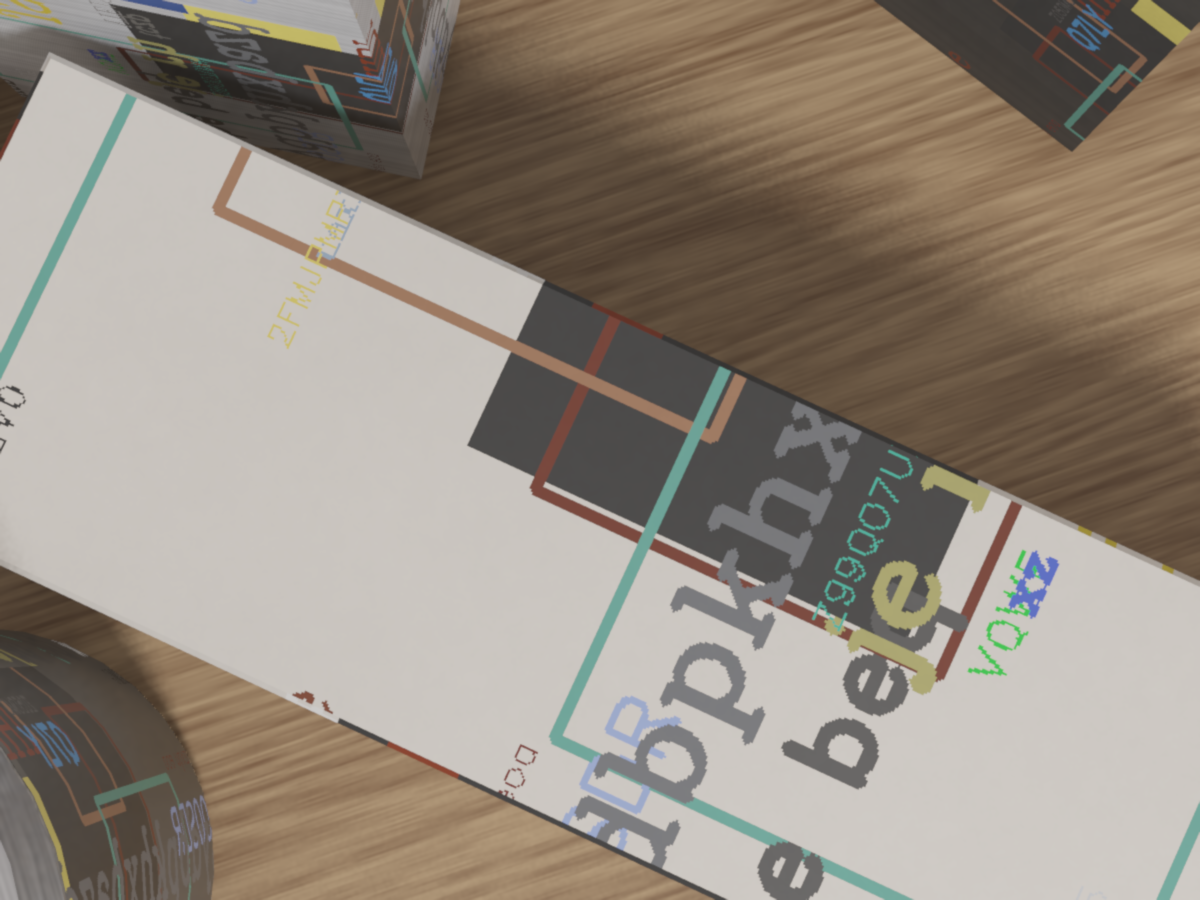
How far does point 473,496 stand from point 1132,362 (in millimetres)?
124

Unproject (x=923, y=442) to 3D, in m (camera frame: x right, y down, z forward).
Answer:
(0.051, -0.001, 0.382)

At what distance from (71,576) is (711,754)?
0.09 m

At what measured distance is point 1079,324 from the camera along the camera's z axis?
383 mm

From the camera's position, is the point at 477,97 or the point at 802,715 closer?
the point at 802,715

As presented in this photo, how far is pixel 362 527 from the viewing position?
0.31m

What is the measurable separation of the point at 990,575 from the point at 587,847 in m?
0.10

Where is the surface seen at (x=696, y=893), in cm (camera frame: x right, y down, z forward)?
(1.5, 6.9, 37.6)

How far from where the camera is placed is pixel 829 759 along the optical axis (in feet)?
1.02

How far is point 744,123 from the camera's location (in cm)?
38.5

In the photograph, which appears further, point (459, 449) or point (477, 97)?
point (477, 97)

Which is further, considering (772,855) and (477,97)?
(477,97)

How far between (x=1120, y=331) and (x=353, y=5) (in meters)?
0.16

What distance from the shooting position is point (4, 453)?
0.31 meters

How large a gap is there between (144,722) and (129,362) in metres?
0.07

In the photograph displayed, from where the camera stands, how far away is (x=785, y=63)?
1.267 ft

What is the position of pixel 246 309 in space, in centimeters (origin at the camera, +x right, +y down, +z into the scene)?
(-4.6, -1.8, 31.5)

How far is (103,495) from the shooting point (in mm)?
313

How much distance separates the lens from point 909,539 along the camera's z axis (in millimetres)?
313

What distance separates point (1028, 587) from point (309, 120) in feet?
0.41

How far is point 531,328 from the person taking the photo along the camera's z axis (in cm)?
31.5
